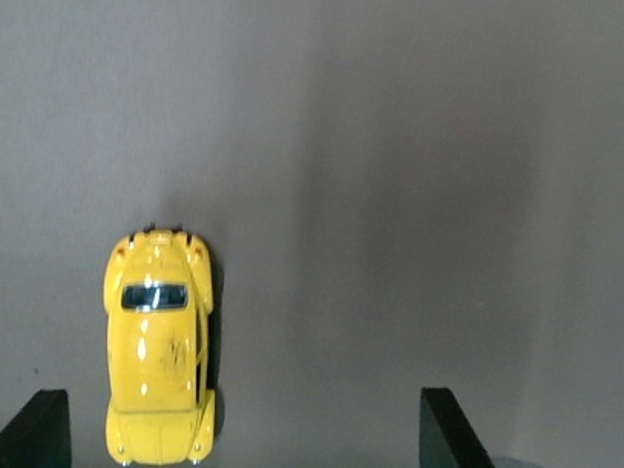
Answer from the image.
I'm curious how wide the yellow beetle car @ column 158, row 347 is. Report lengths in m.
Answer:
Maybe 0.043 meters.
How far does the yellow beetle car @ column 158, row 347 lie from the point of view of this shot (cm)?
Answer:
It's roughly 23.3 centimeters from the lens.
